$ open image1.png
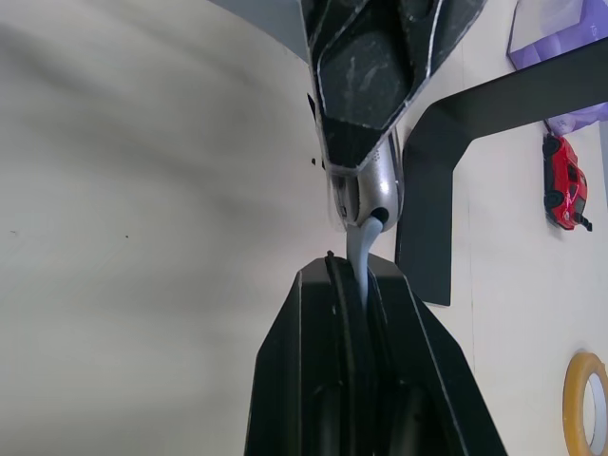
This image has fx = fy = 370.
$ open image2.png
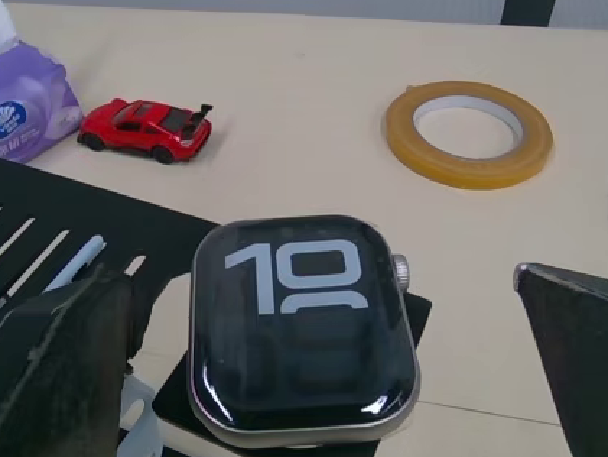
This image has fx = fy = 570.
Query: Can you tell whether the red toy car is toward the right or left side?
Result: Left
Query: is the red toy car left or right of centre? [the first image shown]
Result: Right
